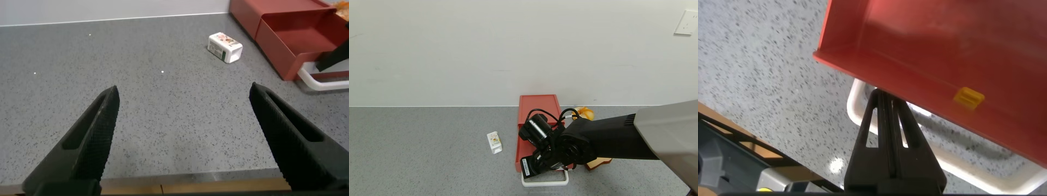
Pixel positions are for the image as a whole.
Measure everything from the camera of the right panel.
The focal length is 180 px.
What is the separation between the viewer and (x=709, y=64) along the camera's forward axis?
0.224 metres

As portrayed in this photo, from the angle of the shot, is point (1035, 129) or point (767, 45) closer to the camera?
point (1035, 129)

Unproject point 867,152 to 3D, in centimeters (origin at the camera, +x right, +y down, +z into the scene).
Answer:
(-0.1, 2.2, 7.5)

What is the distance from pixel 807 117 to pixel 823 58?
0.115 m

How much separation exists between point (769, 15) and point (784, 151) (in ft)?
0.554

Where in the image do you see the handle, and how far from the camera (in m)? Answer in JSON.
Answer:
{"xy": [855, 106], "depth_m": 0.163}

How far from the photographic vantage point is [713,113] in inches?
12.27

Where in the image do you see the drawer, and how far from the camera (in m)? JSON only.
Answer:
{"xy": [944, 49], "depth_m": 0.142}

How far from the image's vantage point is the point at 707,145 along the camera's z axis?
326 mm

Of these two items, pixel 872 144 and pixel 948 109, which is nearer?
pixel 948 109

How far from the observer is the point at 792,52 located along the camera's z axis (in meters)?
0.184

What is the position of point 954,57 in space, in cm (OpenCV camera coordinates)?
(6.7, -3.4, 14.2)

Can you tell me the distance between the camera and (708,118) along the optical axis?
325 millimetres

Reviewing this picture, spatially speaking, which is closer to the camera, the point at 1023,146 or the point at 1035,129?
the point at 1023,146

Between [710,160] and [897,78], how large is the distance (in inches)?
15.94

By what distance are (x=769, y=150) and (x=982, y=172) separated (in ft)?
1.160

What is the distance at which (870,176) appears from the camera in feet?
0.216

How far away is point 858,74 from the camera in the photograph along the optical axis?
10.3 centimetres

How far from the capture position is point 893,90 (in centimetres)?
9.9
